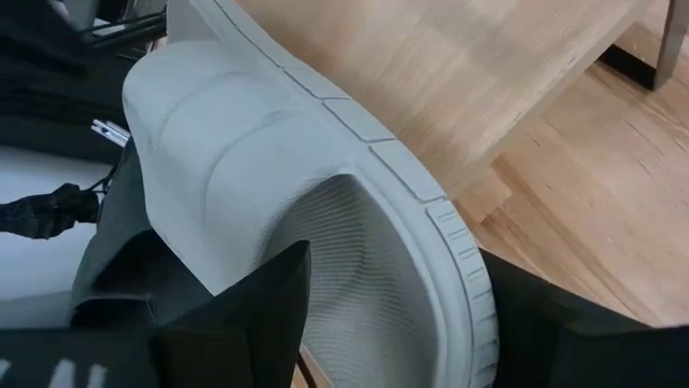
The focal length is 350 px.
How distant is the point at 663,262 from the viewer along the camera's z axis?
0.207m

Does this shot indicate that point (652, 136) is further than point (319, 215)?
Yes

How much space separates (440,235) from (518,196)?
0.654 ft

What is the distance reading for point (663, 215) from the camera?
0.207 m

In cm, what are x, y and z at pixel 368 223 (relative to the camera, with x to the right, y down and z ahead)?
(0.5, 0.9, 10.3)

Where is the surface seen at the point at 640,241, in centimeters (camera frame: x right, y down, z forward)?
(17.9, 3.0, 21.4)

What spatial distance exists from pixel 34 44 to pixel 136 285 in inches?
18.52

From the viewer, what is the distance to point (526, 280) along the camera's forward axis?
7.6cm

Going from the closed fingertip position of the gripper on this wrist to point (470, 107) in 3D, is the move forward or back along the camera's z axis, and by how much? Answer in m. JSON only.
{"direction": "forward", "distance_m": 0.024}

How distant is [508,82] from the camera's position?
0.407ft

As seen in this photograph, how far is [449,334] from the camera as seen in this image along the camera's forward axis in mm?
77

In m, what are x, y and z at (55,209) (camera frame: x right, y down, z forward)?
(-0.564, 0.031, 0.657)

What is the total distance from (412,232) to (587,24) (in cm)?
9.0

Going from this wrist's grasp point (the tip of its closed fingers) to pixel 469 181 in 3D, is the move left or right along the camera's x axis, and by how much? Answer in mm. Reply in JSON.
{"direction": "right", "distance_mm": 35}

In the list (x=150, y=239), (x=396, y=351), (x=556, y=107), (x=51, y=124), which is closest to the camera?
(x=396, y=351)

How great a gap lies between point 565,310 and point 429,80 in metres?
0.105

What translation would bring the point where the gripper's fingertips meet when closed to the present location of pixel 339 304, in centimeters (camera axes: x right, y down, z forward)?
(-1.5, 2.1, 1.4)

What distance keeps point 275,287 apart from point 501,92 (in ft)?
0.342

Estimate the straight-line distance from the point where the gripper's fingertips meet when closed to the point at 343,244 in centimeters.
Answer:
1.5

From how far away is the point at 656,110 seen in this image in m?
0.210

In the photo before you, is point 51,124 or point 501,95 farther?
point 51,124

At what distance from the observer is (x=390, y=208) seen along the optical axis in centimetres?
8.9

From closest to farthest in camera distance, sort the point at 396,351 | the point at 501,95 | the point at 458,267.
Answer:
the point at 458,267
the point at 396,351
the point at 501,95

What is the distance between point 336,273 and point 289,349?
42 millimetres

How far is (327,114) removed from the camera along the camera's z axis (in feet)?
0.369

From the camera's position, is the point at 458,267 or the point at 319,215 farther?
the point at 319,215

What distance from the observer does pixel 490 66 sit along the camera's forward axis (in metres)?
0.128
